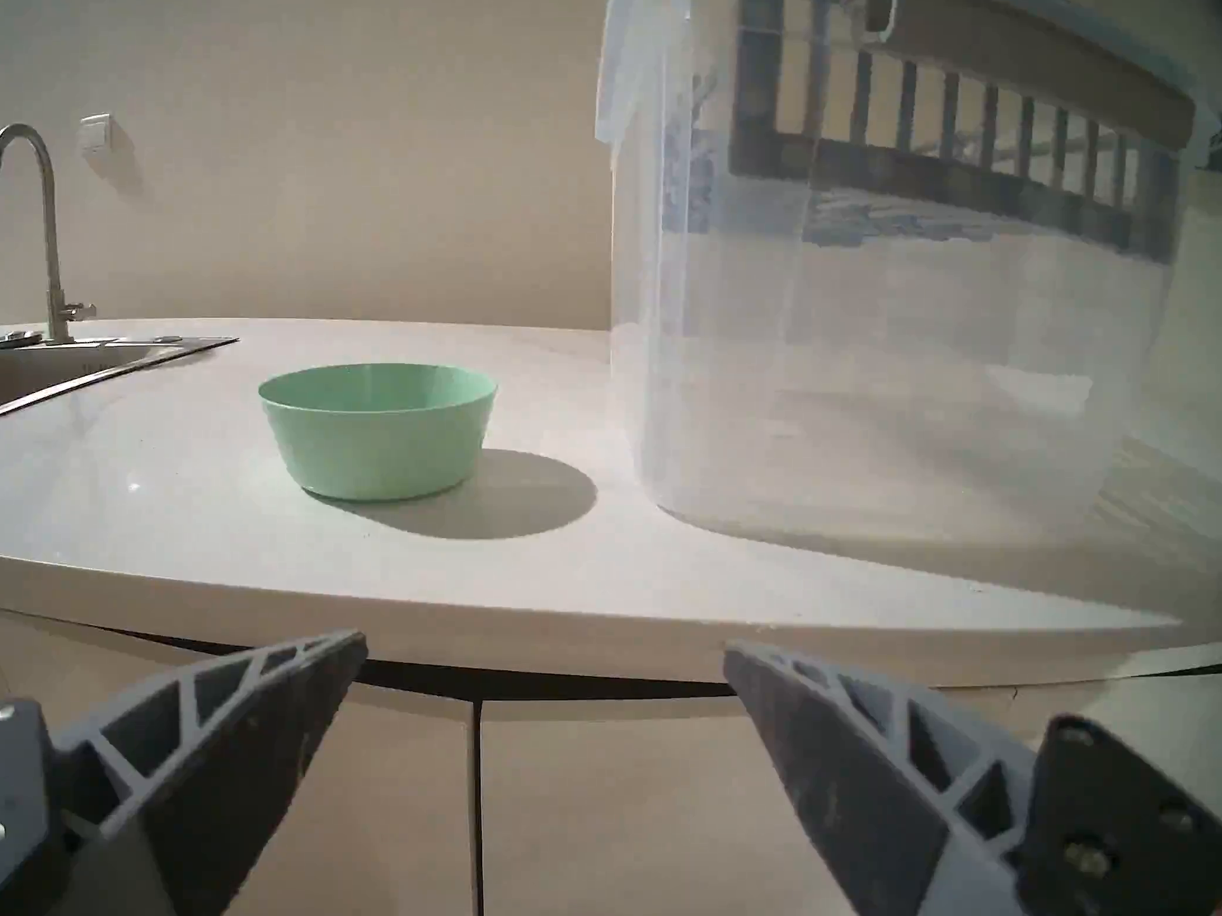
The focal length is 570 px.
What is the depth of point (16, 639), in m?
0.206
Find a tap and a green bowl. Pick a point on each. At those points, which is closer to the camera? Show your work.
Tap: pixel (61, 314), depth ≈ 68.9 cm
Green bowl: pixel (364, 431), depth ≈ 23.8 cm
Comparison: 23.8 < 68.9
Closer: green bowl
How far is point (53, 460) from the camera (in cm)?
30.0
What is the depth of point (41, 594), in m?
0.198
